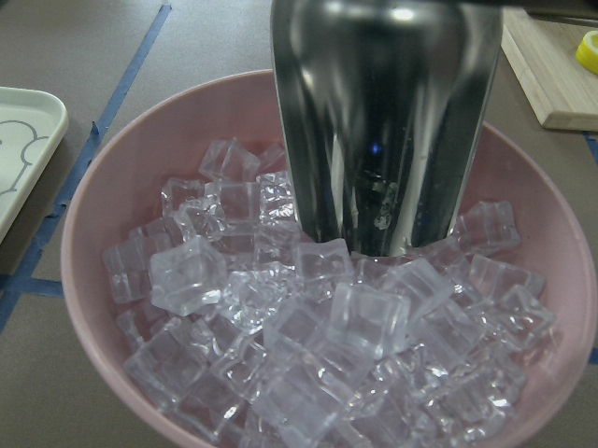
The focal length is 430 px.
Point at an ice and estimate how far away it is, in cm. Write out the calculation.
Pixel: (227, 161)
Edge pixels: (203, 158), (260, 161)
Apparent size = sqrt((260 - 203)^2 + (161 - 158)^2) = 57 px
Physical size ≈ 3.0 cm
Depth = focal length * physical size / apparent size = 430 * 3.0 / 57 = 22.6 cm
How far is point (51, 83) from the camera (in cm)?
35.2
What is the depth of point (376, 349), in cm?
15.1
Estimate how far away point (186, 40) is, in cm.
40.5
